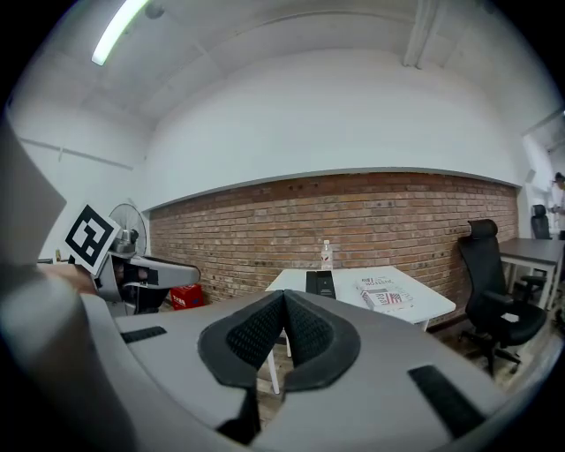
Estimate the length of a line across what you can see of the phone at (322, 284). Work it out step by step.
Actual span ≈ 11.8 cm
Endpoints: (305, 284), (333, 284)
Span in pixels = 333 - 305 = 28 px
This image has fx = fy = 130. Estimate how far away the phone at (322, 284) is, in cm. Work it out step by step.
Depth = focal length * actual span / span in pixels = 130 * 11.8 / 28 = 54.8 cm
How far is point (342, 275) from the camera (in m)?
0.778
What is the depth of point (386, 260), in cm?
81.2
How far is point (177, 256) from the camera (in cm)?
139.5
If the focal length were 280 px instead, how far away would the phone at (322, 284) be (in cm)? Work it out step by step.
Depth = focal length * actual span / span in pixels = 280 * 11.8 / 28 = 118.0 cm
